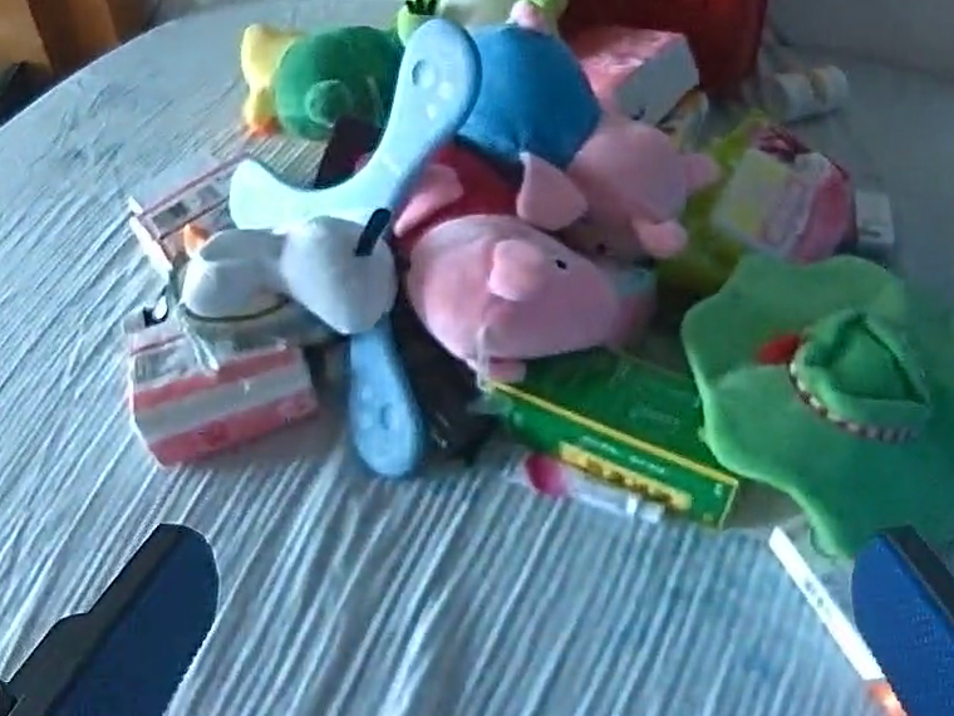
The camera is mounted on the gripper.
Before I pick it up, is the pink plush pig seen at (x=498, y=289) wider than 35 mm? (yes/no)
Yes
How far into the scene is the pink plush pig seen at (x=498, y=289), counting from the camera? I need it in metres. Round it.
It's 0.40 m away.
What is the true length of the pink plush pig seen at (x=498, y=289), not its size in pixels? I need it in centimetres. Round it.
It's 11 cm long.
